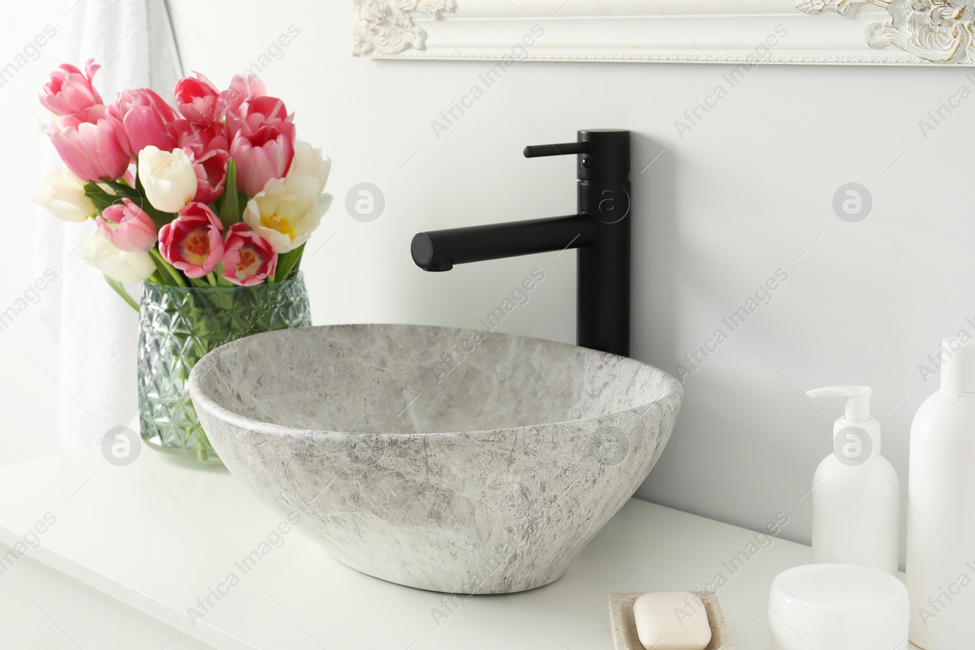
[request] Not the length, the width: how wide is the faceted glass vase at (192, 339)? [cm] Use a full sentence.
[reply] The real width of the faceted glass vase at (192, 339) is roughly 16.9 centimetres.
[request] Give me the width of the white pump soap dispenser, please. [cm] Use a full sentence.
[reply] To grasp the white pump soap dispenser, the gripper must open about 6.2 centimetres.
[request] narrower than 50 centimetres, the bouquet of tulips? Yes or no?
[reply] Yes
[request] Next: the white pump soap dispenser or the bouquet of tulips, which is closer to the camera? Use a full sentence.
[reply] Of the white pump soap dispenser and the bouquet of tulips, the lower depth value goes to the white pump soap dispenser.
